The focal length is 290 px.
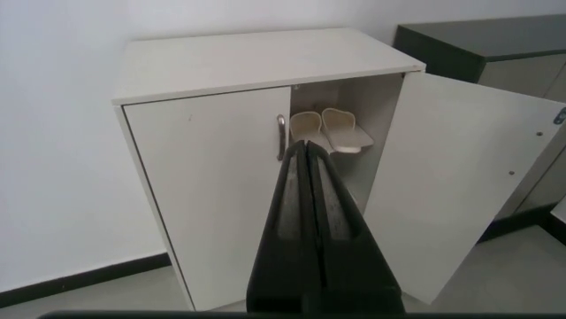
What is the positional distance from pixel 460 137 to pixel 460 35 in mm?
291

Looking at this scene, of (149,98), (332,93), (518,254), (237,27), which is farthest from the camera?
(518,254)

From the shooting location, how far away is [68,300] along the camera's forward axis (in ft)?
2.915

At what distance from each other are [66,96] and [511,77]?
90.6 centimetres

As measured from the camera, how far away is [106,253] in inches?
34.54

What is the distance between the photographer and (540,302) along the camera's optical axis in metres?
0.968

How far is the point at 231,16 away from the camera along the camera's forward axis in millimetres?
592

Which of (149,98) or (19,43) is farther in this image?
(19,43)

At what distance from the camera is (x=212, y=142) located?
435mm

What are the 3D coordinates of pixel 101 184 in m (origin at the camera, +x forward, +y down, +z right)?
(0.726, 0.056, -0.459)

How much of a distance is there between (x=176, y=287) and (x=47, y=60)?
0.723m

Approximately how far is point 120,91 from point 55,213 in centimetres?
57.5

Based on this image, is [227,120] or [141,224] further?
[141,224]

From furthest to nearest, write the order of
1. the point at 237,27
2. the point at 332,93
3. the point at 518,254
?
the point at 518,254
the point at 332,93
the point at 237,27

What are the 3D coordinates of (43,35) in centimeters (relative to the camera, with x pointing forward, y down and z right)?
(51.2, -22.7, -42.6)

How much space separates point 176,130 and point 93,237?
0.635 meters

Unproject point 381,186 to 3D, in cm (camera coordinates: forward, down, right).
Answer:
(66.0, 5.4, 22.6)

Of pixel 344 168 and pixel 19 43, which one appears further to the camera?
pixel 344 168

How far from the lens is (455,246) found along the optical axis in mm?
636

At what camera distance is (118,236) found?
851mm

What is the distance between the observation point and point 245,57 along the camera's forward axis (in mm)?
480

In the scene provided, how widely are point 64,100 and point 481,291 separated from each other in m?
1.358

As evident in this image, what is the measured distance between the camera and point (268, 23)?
62.2 cm
